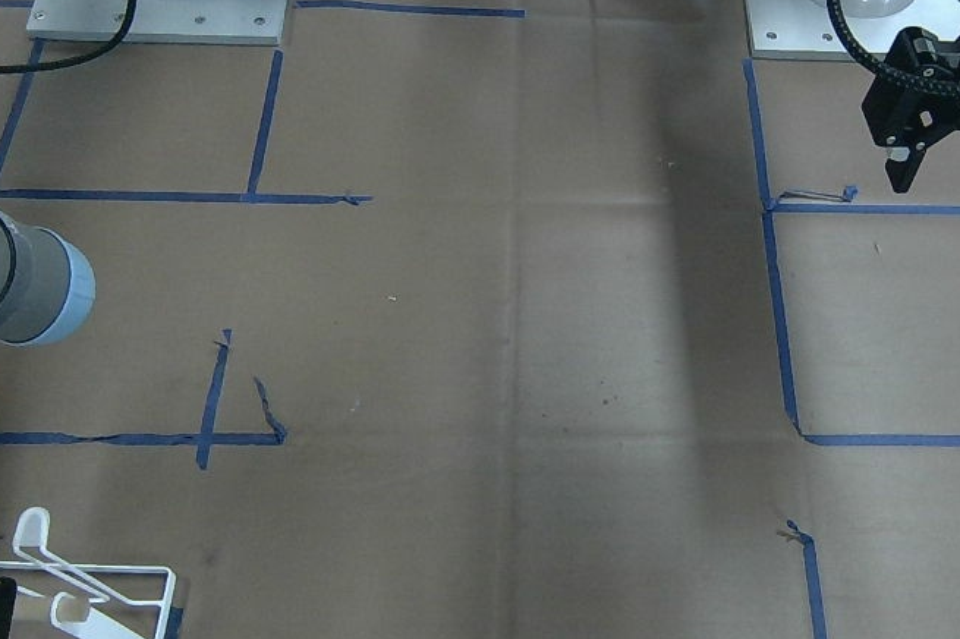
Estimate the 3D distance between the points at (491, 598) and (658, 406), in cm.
21.1
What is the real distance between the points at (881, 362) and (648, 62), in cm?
39.5
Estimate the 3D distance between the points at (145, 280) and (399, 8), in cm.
39.1
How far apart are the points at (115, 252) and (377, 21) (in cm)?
35.7
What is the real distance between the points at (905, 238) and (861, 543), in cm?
30.6
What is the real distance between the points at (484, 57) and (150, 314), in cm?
41.1
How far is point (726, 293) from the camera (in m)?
0.94
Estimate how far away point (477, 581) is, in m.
0.80
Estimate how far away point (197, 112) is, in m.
1.01
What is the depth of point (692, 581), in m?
0.80
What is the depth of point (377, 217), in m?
0.96
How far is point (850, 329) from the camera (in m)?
0.92
